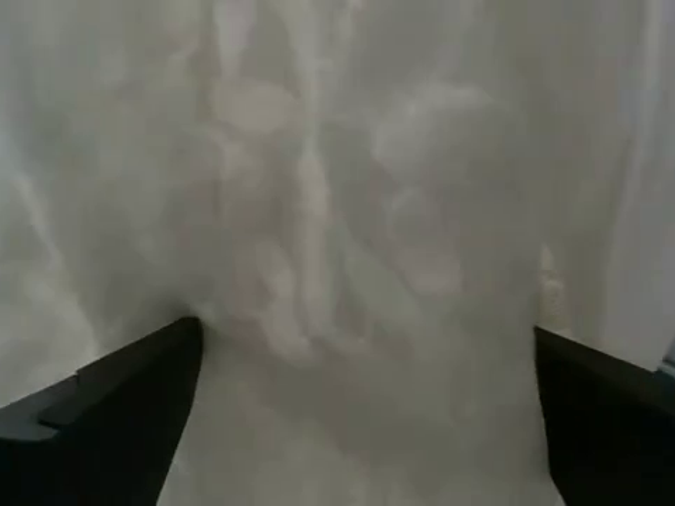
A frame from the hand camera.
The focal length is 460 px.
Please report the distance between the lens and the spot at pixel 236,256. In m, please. Approximately 0.104 m.
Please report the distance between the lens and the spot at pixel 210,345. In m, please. Approximately 0.107 m.
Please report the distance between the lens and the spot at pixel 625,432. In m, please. Approximately 0.070 m.
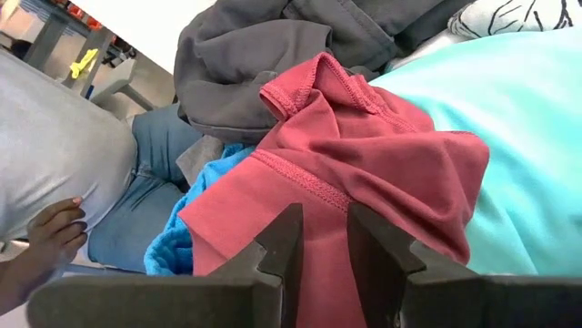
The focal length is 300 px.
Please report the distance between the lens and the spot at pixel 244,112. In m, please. Approximately 0.232 m.
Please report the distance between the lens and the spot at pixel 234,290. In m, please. Approximately 0.035 m.
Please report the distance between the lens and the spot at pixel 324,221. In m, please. Approximately 0.109 m.
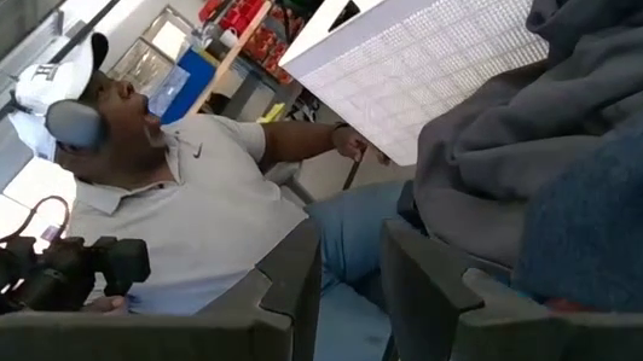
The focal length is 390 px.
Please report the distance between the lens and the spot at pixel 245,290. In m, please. Approximately 0.066 m.
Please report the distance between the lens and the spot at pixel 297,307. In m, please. Approximately 0.065 m.
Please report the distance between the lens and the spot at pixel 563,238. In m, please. Approximately 0.137 m.
